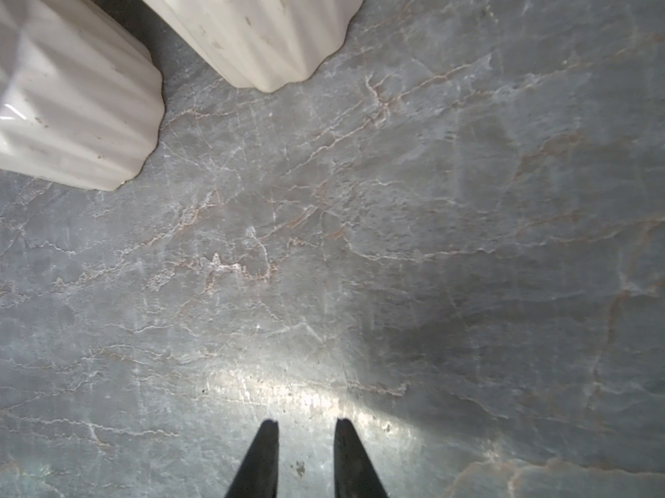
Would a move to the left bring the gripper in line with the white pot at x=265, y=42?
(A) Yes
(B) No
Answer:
A
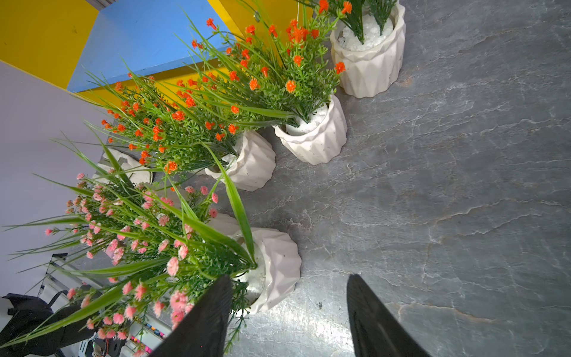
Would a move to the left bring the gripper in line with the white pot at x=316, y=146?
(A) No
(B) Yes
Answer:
A
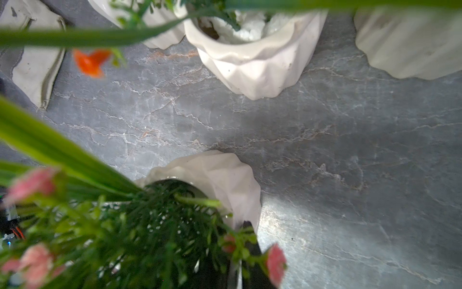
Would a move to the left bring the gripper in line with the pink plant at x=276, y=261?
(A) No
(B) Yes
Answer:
A
